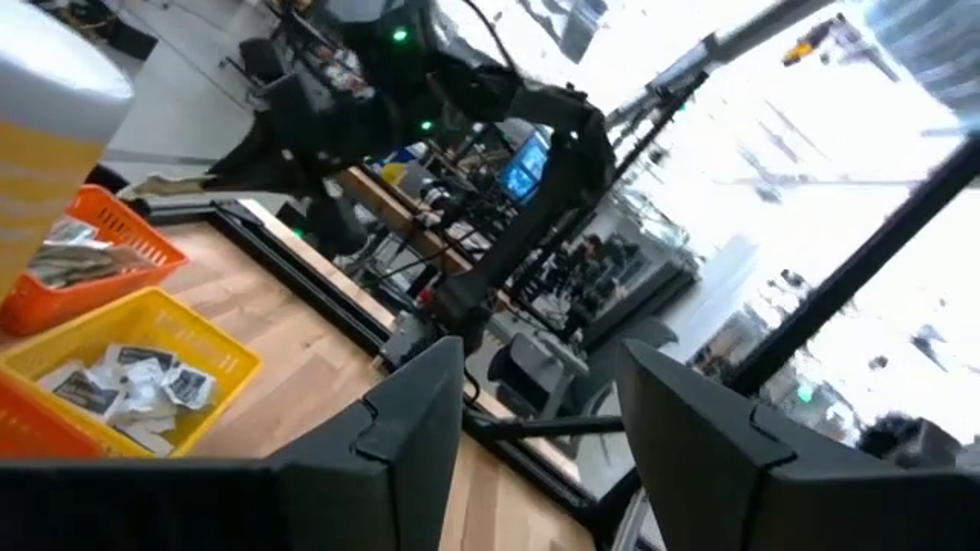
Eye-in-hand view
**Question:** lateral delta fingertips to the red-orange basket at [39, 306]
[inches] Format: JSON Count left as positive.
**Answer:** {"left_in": 12.9}

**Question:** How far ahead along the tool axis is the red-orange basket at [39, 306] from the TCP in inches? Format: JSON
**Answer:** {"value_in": 8.6}

